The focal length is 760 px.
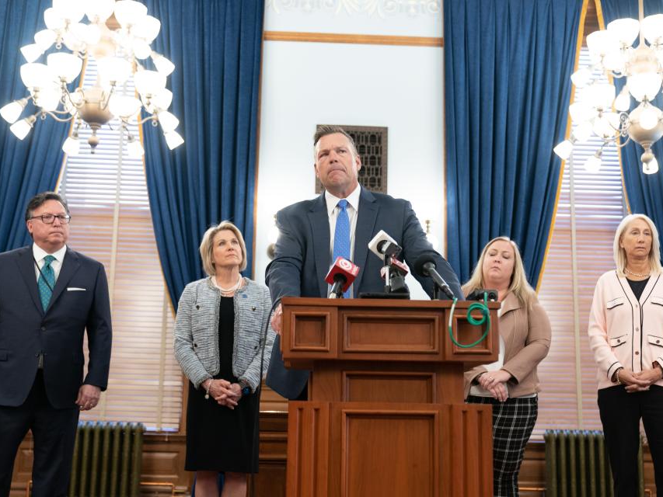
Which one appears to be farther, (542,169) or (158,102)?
(542,169)

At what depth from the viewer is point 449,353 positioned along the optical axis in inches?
79.1

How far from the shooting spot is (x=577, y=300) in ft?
18.5

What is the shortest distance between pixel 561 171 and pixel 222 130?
2557mm

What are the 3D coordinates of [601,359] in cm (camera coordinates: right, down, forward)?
(132, 54, 367)

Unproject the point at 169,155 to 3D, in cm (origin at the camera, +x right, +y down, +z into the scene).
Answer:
(-120, -69, 563)

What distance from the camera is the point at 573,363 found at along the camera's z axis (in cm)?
560

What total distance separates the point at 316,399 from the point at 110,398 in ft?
12.6

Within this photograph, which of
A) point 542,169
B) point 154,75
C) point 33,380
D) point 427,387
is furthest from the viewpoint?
point 542,169

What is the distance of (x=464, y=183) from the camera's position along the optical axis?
18.5 feet

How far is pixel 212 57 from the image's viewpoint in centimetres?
580

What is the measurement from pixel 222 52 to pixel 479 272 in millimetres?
3019

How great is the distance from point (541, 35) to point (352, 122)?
1.64 metres

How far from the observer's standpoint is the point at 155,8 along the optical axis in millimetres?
5890

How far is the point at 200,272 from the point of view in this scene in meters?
5.50

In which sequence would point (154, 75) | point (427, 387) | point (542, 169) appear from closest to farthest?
point (427, 387) → point (154, 75) → point (542, 169)

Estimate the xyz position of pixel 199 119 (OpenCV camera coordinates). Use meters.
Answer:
(-0.99, -0.97, 5.67)

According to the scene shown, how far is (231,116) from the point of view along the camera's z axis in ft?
18.6

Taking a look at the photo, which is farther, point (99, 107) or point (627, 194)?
point (627, 194)

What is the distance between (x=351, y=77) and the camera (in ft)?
19.3

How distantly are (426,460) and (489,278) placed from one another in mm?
1910

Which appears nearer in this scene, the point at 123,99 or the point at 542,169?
the point at 123,99

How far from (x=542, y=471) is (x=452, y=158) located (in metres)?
2.36
